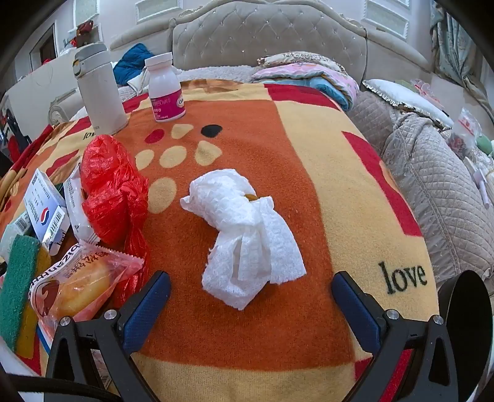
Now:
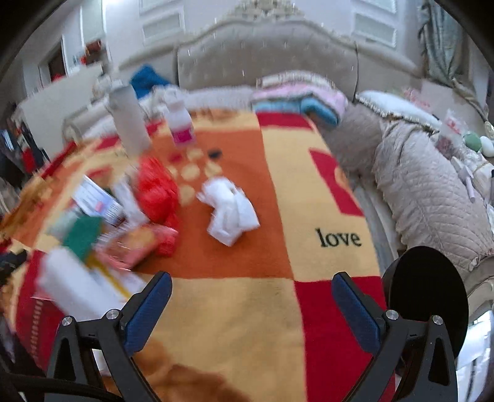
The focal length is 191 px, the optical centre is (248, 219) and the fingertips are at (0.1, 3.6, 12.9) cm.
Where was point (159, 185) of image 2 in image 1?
[112, 182]
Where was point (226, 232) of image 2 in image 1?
[237, 287]
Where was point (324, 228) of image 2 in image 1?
[389, 260]
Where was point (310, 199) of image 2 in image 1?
[364, 211]
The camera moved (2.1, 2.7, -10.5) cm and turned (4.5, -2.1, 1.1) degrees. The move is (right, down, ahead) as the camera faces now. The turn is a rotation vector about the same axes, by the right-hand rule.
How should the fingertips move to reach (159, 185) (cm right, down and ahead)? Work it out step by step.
In image 1: (112, 182)
Lens distortion: too large to triangulate
Depth by eye ≈ 21.2 cm
Right of the camera ≈ -10.8 cm
Down from the camera ≈ -4.1 cm
From the fingertips = (right, down, depth) - fingertips = (-10.8, -4.1, 21.2) - (0.1, 3.6, 12.9) = (-10.9, -7.7, 8.3) cm
Would closing now pinch that exact spot? no
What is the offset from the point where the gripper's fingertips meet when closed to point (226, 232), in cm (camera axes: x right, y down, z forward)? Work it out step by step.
In image 1: (237, 287)
Lens distortion: small
With the camera's turn undone = (237, 287) rotated by (-4.5, 2.1, -1.1) degrees = (245, 304)
Shift in y = 304 - 232 = 72 px
Pixels from centre = 304 - 219 = 85 px
Depth = (focal length · move down - pixels from centre · move ahead) / shift = (191 · 2.7 - 85 · (-10.5)) / 72 = (515.7 - (-892.5)) / 72 = 1408.2 / 72 = 19.6 cm
Right of the camera = (x - centre x) · depth / focal length = (226 - 248) · 19.6 / 191 = -2.3 cm
Down from the camera = (y - centre y) · depth / focal length = (232 - 219) · 19.6 / 191 = 1.3 cm
From the fingertips = (right, down, depth) - fingertips = (-2.3, 1.3, 19.6) - (0.1, 3.6, 12.9) = (-2.4, -2.3, 6.7) cm
Would closing now pinch that exact spot? no
